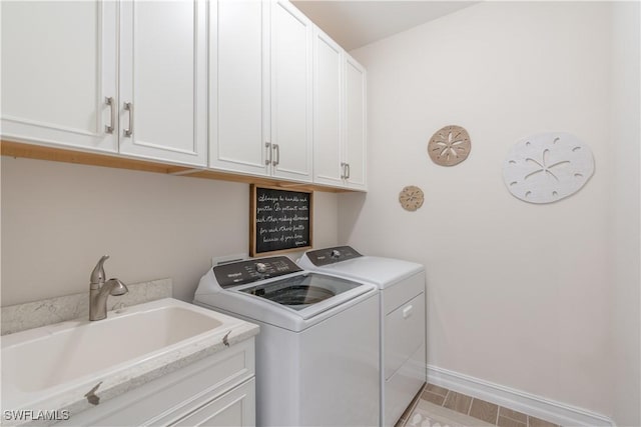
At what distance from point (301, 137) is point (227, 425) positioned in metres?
1.40

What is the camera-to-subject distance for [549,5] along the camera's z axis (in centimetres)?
182

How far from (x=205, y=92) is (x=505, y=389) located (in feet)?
8.23

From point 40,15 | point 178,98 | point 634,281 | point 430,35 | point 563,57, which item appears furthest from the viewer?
point 430,35

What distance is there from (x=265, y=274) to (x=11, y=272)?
1.00 metres

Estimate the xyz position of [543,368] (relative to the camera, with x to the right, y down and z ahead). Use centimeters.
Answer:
(140, 98, 186)

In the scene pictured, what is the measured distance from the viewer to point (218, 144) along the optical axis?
4.24ft

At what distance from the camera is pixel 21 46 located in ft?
2.59

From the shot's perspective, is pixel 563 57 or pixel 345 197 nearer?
pixel 563 57

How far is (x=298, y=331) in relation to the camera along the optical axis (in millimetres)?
1103

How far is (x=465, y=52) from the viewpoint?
6.95ft

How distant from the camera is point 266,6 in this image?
1507mm

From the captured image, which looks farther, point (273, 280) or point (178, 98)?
point (273, 280)

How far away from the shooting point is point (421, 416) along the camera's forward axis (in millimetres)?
1864

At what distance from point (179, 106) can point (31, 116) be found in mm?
449

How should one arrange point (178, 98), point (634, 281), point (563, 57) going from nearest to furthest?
1. point (178, 98)
2. point (634, 281)
3. point (563, 57)

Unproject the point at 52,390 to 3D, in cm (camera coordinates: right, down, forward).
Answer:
(-62, 41, 68)

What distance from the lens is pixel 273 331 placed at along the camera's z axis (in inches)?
46.1

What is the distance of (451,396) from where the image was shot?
2.07 m

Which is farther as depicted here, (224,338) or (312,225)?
(312,225)

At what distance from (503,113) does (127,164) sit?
2.21 metres

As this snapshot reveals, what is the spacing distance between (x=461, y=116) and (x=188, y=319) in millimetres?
2138

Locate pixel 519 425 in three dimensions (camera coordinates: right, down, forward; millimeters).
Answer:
(1202, 1284, 1782)
